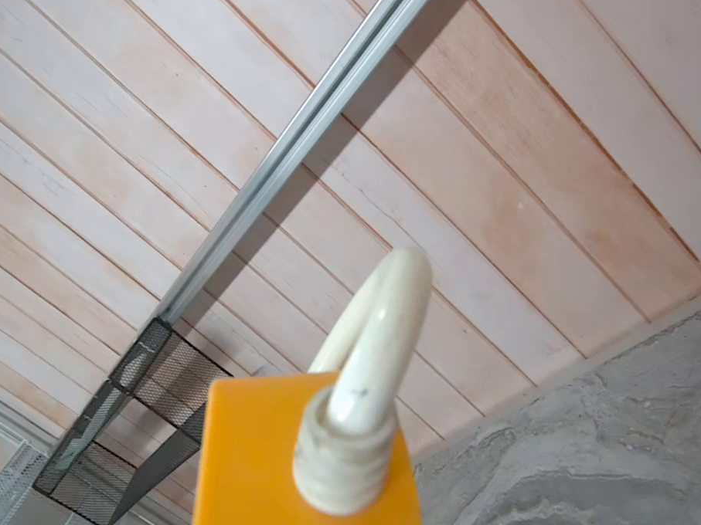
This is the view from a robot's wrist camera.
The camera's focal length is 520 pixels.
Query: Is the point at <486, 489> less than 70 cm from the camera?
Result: yes
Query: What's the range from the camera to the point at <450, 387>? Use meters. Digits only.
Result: 0.664
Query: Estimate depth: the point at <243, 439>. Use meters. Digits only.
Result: 0.079
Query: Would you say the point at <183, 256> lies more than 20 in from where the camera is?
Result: yes
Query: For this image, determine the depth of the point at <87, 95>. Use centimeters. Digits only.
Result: 57.9
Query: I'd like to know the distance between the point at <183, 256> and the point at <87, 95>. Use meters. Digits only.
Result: 0.197
